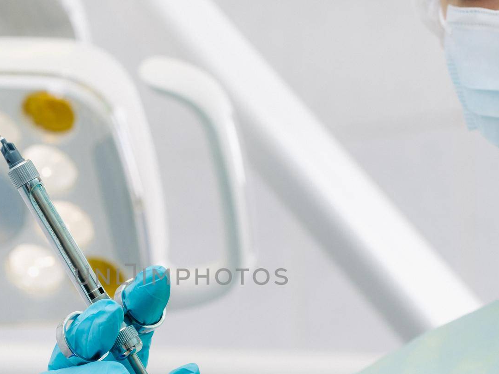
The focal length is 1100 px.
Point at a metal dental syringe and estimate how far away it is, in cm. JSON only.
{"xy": [87, 290], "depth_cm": 43.6}
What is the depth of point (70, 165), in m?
0.509
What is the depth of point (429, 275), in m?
0.604
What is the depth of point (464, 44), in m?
0.505
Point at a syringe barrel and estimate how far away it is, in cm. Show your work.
Position in the image: (62, 242)
Edges: (27, 183), (98, 299)
Span in the image = √((98 - 27)² + (299 - 183)²) = 136 px
Actual span ≈ 5.2 cm
Depth = focal length × actual span / span in the image = 1100 × 5.2 / 136 = 42.1 cm
